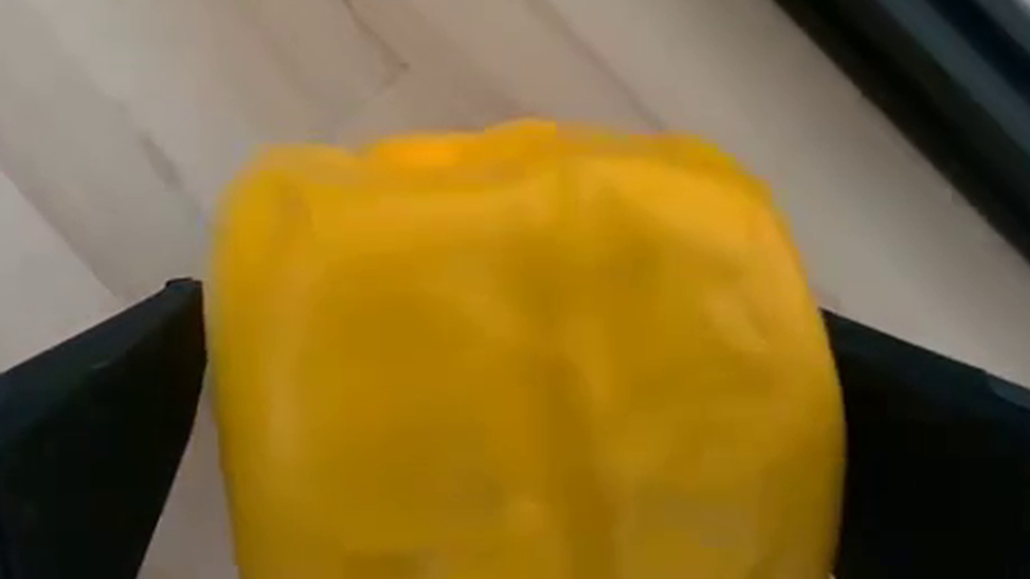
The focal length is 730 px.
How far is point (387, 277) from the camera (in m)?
0.076
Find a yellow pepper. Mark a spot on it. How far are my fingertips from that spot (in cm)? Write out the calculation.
Where the fingertips would meet: pixel (478, 309), depth: about 10.9 cm
Yellow pepper: pixel (512, 335), depth: about 7.5 cm
Ahead = object depth - fingertip depth = 7.5 - 10.9 = -3.4 cm
Right of the fingertips: about 0.0 cm
Down from the fingertips: about -0.3 cm
Total distance = sqrt(ahead^2 + right^2 + down^2) = sqrt((-3.4)^2 + 0.0^2 + (-0.3)^2) = 3.4 cm
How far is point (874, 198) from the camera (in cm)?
14.2
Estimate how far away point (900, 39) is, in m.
0.132
